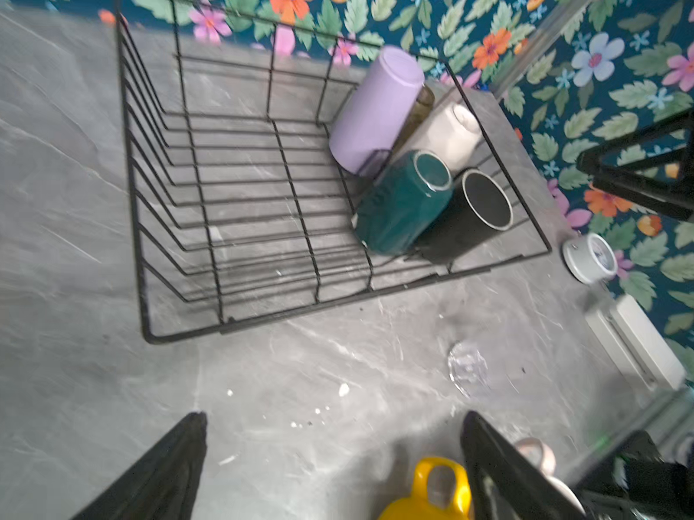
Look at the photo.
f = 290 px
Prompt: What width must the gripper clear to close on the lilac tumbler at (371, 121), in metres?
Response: 0.07 m.

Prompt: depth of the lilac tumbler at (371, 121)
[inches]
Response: 14 in.

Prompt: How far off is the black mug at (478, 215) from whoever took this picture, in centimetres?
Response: 32 cm.

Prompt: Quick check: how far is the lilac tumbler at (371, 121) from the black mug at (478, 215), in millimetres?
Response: 165 mm.

